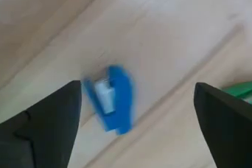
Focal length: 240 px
am I lined up on the small blue stapler at (115, 98) to within 1 centimeter
A) No
B) Yes
A)
Depth of the small blue stapler at (115, 98) from the viewer?
A) 13.5 centimeters
B) 24.0 centimeters
C) 74.9 centimeters
D) 42.4 centimeters
A)
